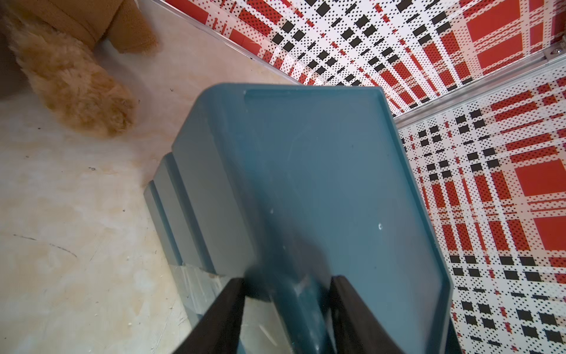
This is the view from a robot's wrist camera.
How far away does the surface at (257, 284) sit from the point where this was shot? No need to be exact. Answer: around 3 in
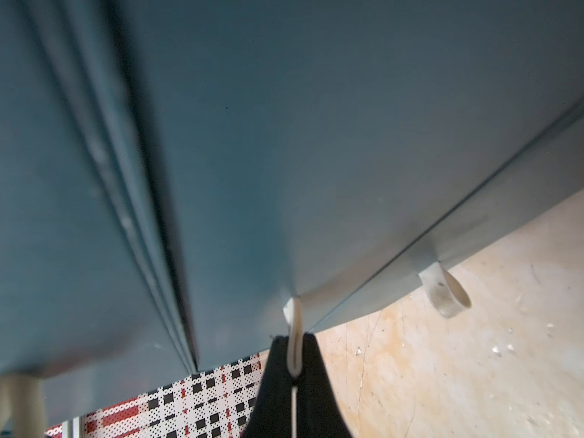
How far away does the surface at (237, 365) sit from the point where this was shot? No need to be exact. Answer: around 28 in
